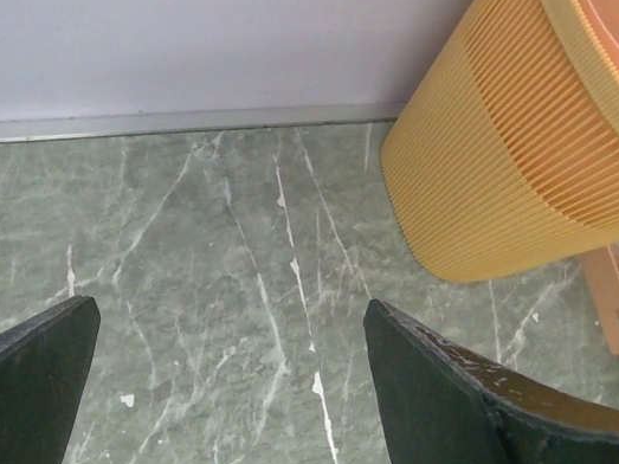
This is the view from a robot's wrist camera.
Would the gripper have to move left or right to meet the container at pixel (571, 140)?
right

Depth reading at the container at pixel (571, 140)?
12.7 in

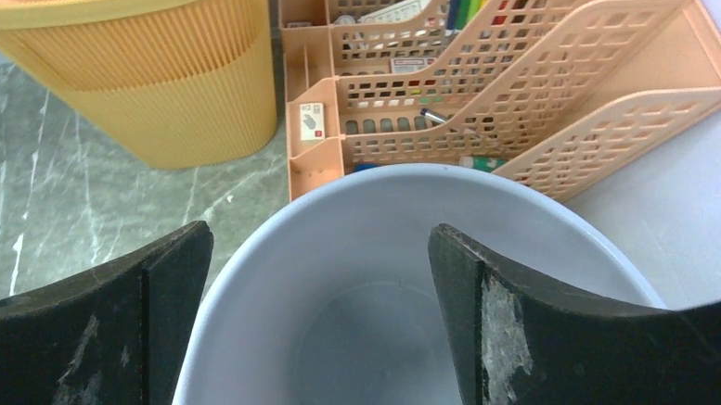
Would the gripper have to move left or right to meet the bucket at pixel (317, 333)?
left

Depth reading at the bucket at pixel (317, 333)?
17.5 in

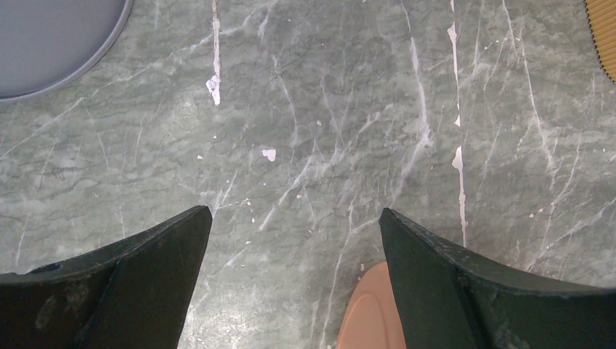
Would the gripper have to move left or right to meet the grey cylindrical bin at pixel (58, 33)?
left

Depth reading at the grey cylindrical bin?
10.4 in

